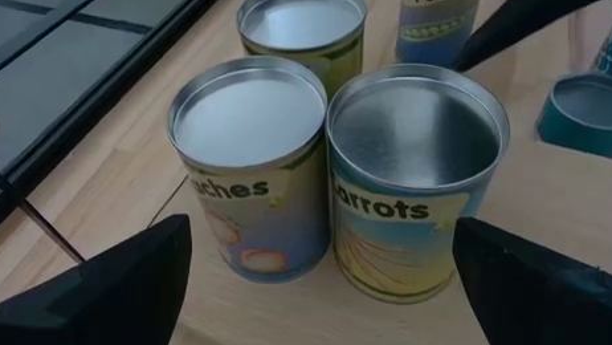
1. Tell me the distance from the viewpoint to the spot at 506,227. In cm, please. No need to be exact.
25
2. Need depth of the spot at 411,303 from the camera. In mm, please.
223
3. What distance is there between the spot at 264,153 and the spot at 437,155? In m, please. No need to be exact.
0.06
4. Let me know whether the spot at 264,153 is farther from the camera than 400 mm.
no
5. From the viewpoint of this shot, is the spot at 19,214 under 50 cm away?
yes
